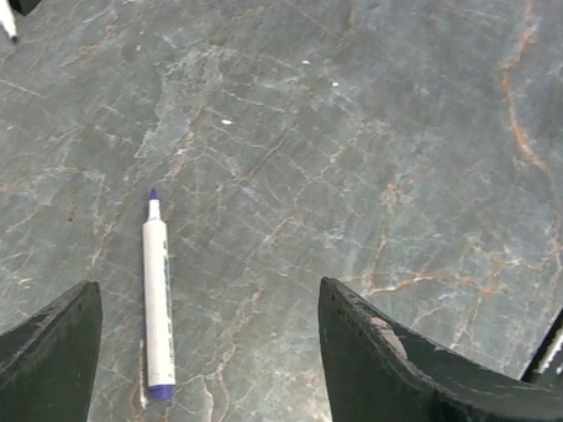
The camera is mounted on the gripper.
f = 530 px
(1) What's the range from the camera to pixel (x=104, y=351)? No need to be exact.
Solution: 26 cm.
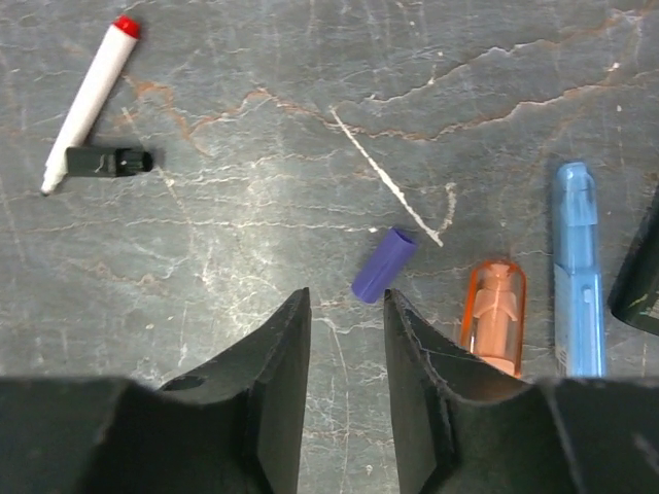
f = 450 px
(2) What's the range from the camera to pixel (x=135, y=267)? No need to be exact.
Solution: 21 cm.
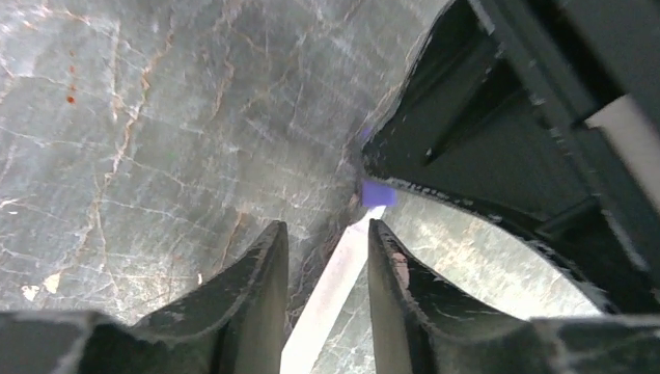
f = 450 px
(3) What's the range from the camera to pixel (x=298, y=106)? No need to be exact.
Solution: 18 cm.
